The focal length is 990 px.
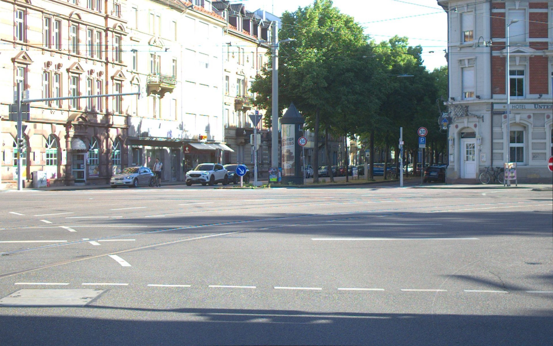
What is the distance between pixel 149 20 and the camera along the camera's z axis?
79038mm

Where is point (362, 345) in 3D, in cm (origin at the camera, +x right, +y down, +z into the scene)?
(70, 139, 788)

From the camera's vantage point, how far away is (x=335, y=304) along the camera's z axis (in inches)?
387

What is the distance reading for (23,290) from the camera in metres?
10.4

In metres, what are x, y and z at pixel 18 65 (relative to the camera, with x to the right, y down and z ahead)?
(-15.65, -6.33, 60.39)

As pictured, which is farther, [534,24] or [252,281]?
[534,24]

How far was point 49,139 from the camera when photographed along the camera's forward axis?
6390 centimetres

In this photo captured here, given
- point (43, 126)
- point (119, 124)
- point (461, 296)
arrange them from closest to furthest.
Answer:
point (461, 296) < point (43, 126) < point (119, 124)

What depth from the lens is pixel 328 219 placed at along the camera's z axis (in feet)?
72.2

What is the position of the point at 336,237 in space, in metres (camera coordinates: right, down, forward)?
(1.08, 1.19, 17.39)

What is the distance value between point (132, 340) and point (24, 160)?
55093 millimetres

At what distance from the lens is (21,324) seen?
8.36 m

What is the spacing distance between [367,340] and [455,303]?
7.70 feet

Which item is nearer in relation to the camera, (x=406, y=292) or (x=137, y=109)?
(x=406, y=292)

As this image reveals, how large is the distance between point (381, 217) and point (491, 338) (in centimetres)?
1443

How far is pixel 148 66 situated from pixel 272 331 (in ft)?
235

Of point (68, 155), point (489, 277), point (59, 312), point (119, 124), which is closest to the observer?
point (59, 312)

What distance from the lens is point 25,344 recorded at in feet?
25.0

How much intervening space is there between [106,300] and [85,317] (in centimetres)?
83

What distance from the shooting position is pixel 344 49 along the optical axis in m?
69.8

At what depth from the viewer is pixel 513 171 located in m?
53.0

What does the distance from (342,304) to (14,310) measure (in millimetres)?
3158

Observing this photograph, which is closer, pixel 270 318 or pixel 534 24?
pixel 270 318
